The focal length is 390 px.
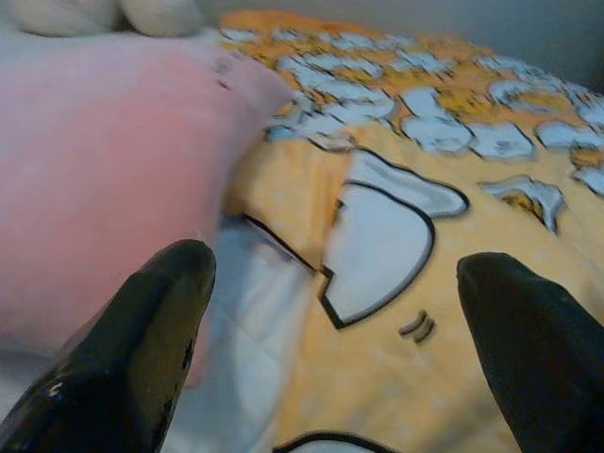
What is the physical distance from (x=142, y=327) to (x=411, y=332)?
21.7cm

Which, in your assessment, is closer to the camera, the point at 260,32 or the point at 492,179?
the point at 492,179

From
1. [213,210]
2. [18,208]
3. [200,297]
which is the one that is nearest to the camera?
[200,297]

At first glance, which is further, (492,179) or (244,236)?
(492,179)

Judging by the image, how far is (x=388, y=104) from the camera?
636 mm

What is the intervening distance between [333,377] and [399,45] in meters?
1.022

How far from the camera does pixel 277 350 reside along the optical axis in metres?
0.269

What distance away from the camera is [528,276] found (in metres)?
0.082

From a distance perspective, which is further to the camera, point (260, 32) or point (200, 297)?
point (260, 32)

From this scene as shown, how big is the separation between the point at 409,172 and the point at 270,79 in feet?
0.617

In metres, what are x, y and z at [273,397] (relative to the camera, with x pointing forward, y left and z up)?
(0.255, 0.020, -0.114)

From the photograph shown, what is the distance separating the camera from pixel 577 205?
0.404m

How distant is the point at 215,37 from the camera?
39.99 inches

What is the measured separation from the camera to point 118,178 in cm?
22.8

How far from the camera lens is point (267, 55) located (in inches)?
33.53

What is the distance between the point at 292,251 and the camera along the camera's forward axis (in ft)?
1.039

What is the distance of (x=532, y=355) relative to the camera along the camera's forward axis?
0.234ft

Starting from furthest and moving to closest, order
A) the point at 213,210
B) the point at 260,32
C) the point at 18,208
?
the point at 260,32
the point at 213,210
the point at 18,208

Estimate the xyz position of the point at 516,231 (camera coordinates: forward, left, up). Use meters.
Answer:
(0.283, -0.157, -0.004)

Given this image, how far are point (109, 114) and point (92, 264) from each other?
0.116 m

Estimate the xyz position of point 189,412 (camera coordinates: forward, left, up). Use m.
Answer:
(0.254, 0.076, -0.123)

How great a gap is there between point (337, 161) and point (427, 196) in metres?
0.105

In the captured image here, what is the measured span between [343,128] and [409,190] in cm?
24.9
